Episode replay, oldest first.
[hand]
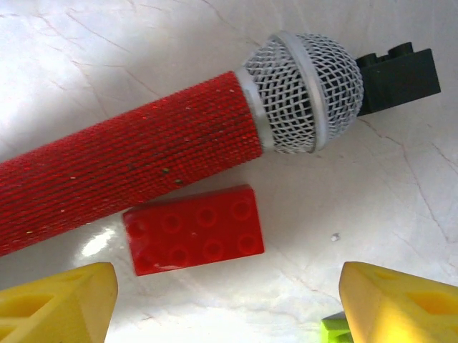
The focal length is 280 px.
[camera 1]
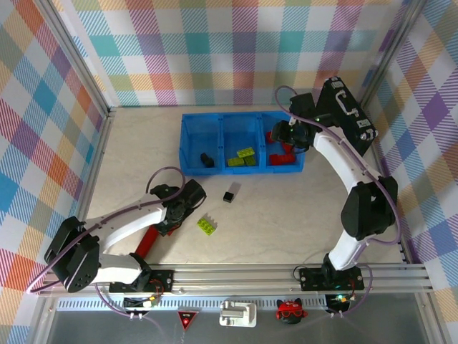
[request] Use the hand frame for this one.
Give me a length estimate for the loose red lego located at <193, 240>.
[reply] approx. 62 mm
